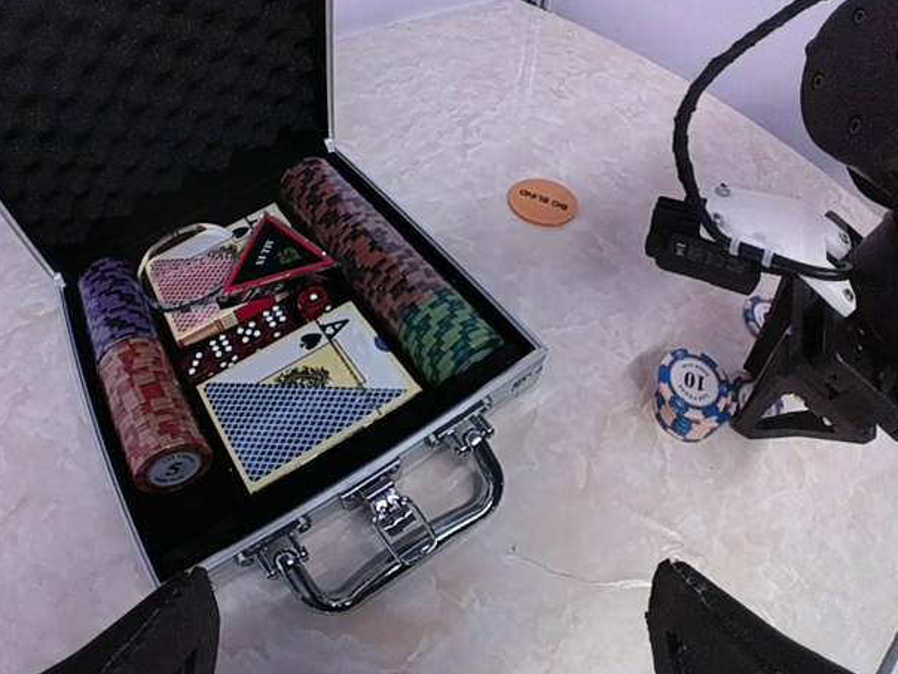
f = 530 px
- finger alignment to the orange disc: Right: 0.083 m, up: 0.021 m.
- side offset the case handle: Left: 0.006 m.
